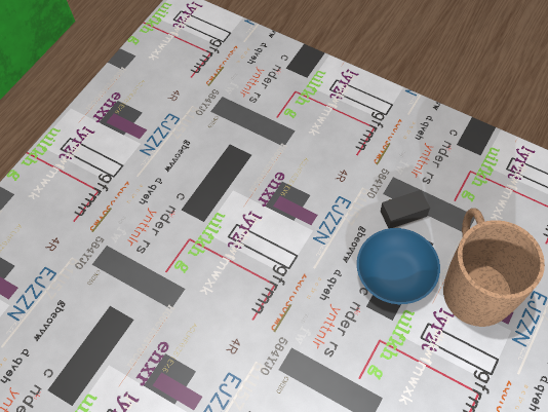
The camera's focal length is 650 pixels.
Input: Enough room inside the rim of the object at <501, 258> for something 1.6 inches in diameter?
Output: yes
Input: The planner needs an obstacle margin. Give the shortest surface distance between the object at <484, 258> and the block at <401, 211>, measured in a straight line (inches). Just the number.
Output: 2.0
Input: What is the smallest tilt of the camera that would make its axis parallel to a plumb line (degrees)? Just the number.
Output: 29
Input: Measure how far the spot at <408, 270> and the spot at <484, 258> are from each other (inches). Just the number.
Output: 3.9
